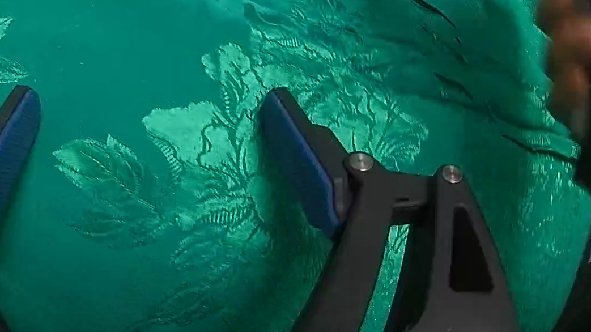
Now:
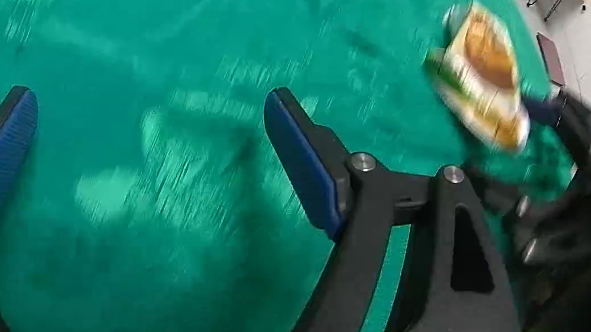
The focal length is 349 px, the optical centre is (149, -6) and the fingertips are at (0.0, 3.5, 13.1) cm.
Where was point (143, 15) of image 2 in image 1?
out of view
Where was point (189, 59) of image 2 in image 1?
out of view
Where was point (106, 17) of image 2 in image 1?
out of view
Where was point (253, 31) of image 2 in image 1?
out of view
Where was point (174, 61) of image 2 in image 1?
out of view
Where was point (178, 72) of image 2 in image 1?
[253, 9]
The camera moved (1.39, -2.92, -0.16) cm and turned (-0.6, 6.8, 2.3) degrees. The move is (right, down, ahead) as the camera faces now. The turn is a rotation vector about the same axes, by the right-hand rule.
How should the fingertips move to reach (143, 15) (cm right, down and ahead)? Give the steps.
In image 1: out of view, so can't triangulate
Estimated depth ≈ 16.2 cm
Right of the camera = (x - centre x) * depth / focal length = (143 - 149) * 16.2 / 349 = -0.3 cm
Down from the camera = (y - centre y) * depth / focal length = (15 - (-6)) * 16.2 / 349 = 1.0 cm
Offset = (right, down, depth) - fingertips = (-0.3, 1.0, 16.2) - (0.0, 3.5, 13.1) = (-0.3, -2.5, 3.1) cm
Between the fingers? no
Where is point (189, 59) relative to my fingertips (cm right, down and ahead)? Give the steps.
In image 1: out of view, so can't triangulate
Estimated depth ≈ 15.0 cm
Right of the camera = (x - centre x) * depth / focal length = (189 - 149) * 15.0 / 349 = 1.7 cm
Down from the camera = (y - centre y) * depth / focal length = (59 - (-6)) * 15.0 / 349 = 2.8 cm
Offset = (right, down, depth) - fingertips = (1.7, 2.8, 15.0) - (0.0, 3.5, 13.1) = (1.7, -0.7, 1.9) cm
Between the fingers? no
